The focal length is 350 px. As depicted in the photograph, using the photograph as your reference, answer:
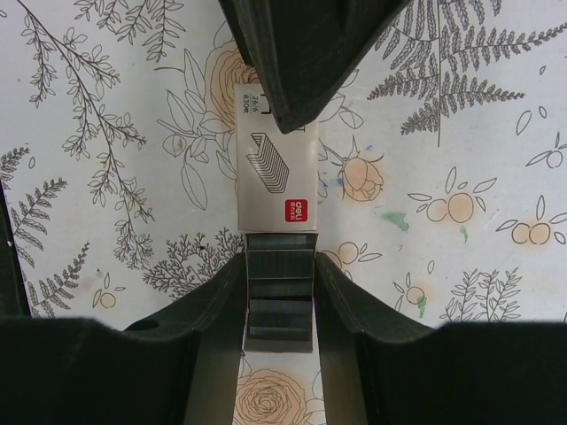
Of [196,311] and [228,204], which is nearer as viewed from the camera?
[196,311]

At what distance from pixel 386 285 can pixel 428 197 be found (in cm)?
4.3

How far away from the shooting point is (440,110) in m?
0.14

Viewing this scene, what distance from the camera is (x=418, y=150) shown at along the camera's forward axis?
14.2 centimetres

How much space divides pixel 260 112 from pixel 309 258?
5.9cm

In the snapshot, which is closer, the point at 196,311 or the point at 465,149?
the point at 196,311

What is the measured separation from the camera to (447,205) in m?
0.15

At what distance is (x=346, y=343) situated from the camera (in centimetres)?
6.8

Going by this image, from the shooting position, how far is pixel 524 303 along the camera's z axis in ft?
0.51

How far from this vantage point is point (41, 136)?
144mm

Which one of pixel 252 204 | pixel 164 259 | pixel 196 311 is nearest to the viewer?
pixel 196 311

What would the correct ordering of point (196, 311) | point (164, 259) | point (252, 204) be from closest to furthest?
point (196, 311)
point (252, 204)
point (164, 259)

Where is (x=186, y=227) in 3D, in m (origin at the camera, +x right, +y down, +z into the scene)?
(-0.042, 0.005, 0.151)

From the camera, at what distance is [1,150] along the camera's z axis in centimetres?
14.6

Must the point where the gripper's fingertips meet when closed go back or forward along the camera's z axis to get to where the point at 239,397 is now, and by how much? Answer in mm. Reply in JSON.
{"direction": "forward", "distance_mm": 19}

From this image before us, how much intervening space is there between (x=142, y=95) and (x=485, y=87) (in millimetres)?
137

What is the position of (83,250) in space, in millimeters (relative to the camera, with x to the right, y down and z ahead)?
(-89, 15, 154)

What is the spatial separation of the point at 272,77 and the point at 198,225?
81 millimetres

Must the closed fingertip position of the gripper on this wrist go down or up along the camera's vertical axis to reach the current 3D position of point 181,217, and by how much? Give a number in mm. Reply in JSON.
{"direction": "up", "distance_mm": 19}

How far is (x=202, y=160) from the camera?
0.14 m

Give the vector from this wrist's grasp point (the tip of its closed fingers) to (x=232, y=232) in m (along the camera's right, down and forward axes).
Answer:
(-0.021, -0.012, 0.002)

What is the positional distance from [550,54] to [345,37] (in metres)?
0.10

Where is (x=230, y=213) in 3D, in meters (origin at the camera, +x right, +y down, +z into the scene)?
(-0.023, -0.001, 0.149)

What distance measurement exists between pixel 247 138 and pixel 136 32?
0.06 m

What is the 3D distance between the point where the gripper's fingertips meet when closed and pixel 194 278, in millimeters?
40

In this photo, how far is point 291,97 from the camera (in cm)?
9.9

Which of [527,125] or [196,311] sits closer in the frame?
[196,311]
